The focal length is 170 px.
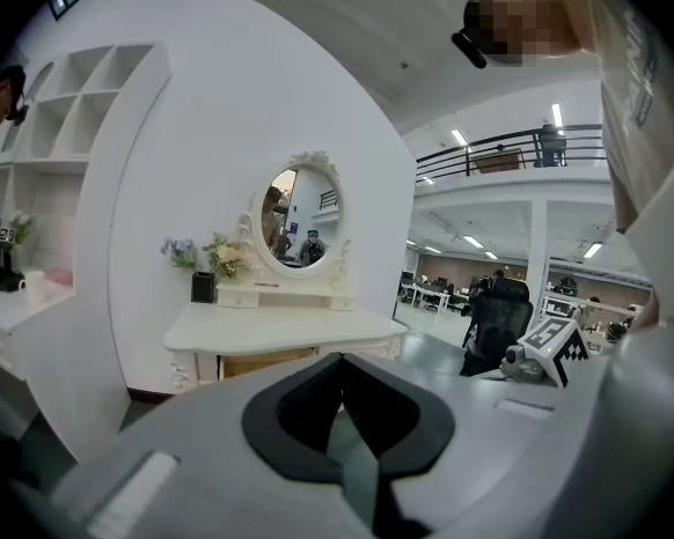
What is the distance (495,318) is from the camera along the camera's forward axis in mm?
1129

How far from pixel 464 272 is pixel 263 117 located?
7.198 m

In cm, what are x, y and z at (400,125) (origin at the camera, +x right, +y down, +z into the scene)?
(172.6, -402.2, 386.7)

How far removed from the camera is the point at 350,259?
1.135 meters

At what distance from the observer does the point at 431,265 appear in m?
6.086

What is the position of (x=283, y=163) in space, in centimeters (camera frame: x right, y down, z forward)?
(-28.2, -54.9, 80.7)

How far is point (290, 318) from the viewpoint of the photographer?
2.435 feet

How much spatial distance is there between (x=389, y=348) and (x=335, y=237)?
71.5 cm

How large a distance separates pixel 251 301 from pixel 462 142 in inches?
257.56

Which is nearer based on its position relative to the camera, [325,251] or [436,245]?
[325,251]

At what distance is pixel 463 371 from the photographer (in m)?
1.080

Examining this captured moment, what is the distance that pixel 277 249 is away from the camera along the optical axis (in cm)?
91.0

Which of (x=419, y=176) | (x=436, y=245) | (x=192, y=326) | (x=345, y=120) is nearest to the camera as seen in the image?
(x=192, y=326)

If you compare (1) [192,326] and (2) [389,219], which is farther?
(2) [389,219]

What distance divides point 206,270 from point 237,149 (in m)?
0.617

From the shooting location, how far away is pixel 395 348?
858mm

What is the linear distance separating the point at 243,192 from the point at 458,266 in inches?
278.64

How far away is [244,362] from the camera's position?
56.0 cm

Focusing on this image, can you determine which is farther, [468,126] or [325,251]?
[468,126]

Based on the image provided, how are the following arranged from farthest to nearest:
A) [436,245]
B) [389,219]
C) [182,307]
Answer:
[436,245] > [389,219] > [182,307]

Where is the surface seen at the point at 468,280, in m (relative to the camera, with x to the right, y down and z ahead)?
(4.871, 0.418, 5.555)

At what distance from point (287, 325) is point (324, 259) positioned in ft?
1.604

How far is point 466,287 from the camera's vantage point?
18.411 feet
